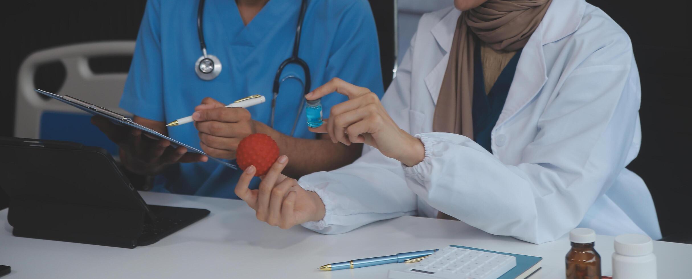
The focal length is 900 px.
1. How far off is the white and gold pen @ (233, 104) from the blue and gold pen @ (378, 260), in m? Round it. Answer in a sentence.
The segment joining the blue and gold pen @ (378, 260) and the white and gold pen @ (233, 104) has a length of 0.4 meters.
2. How far is it from pixel (566, 139) over to the clipboard @ (125, 122), in m? Round it. Answer in a sentence.
The segment joining pixel (566, 139) and the clipboard @ (125, 122) has a length of 0.6 meters.
3. Tell me the distance from the viewpoint to the white and gold pen @ (233, 104). Answer in m. Round it. Answer in a sentence.
The estimated depth of the white and gold pen @ (233, 104) from the camera is 1.3 meters.
